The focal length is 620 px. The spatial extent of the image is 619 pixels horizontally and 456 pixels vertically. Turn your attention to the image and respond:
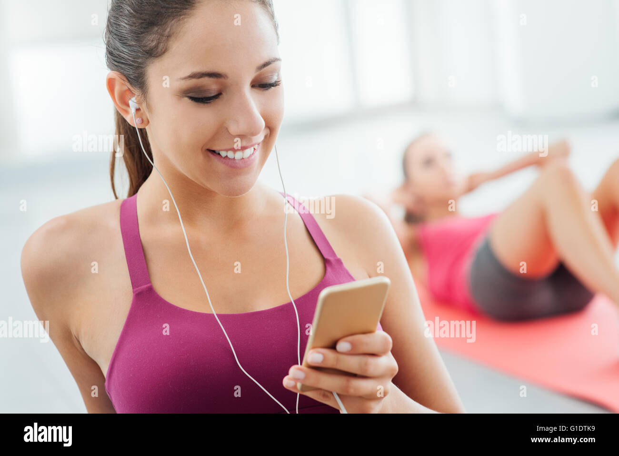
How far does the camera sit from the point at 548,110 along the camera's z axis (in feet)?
21.3

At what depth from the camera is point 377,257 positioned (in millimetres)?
1027

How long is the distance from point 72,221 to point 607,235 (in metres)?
1.94

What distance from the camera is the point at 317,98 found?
845cm

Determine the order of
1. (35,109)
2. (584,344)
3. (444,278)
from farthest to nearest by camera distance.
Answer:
(35,109)
(444,278)
(584,344)

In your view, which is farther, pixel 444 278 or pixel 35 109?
pixel 35 109

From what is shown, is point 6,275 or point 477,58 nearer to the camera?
point 6,275

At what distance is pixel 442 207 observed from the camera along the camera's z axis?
2.96m

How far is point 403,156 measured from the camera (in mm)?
2969

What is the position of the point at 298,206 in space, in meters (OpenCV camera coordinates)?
(-0.02, -0.04, 1.07)

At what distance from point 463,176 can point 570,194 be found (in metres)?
0.95

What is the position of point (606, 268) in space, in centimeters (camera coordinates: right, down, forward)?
(95, 13, 199)

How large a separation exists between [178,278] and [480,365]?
4.89 feet

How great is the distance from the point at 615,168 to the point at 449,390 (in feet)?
4.75

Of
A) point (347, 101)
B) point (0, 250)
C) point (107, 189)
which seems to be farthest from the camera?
point (347, 101)

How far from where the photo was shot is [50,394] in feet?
6.90

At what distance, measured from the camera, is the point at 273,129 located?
93 cm

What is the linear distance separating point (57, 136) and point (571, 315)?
6.49 metres

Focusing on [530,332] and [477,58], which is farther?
[477,58]

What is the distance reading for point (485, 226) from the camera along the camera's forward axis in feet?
8.88

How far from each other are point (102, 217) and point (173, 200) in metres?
0.12

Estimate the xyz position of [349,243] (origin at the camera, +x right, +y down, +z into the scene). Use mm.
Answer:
(67, 26, 1037)

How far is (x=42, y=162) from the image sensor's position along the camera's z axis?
23.0ft
